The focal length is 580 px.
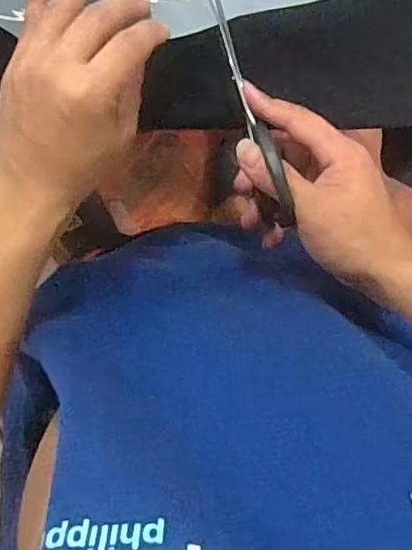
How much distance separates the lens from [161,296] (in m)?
0.39

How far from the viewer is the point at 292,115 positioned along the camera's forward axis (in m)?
0.35

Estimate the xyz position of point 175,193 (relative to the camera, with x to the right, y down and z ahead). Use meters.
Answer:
(-0.068, -0.190, 1.301)

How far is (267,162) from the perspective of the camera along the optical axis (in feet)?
1.09

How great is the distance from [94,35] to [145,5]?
0.181 ft

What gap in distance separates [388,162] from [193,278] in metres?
0.24

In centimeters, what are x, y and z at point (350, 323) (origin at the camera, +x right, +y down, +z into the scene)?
(8.7, 2.7, 36.0)

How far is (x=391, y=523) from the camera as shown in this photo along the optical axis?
21.8cm

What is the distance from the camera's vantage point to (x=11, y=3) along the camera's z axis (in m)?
0.35

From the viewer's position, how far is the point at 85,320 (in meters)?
0.36

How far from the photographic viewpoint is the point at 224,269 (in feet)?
1.43

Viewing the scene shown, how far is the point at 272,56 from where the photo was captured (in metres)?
0.41

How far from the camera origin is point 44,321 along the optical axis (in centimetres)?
36.5

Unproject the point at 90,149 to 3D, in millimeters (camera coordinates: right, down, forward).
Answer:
(-65, -72, 321)
